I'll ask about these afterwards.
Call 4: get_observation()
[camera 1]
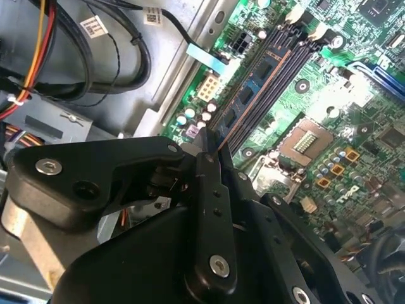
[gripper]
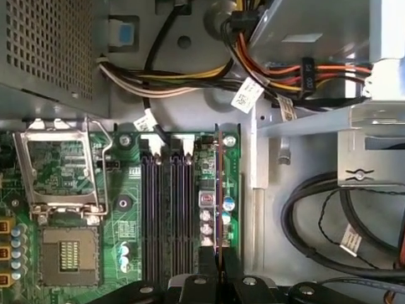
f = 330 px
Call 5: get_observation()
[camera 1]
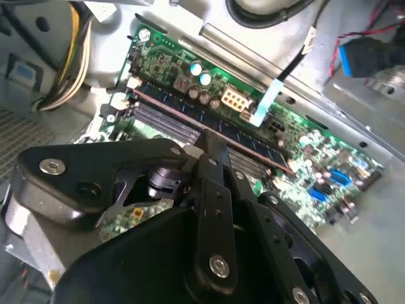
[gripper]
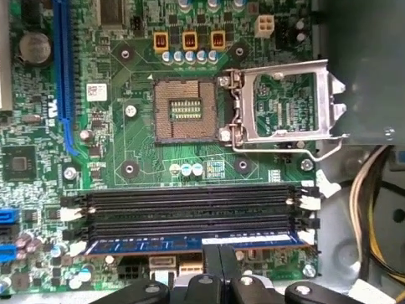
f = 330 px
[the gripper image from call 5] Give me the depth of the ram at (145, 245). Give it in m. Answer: 0.201 meters
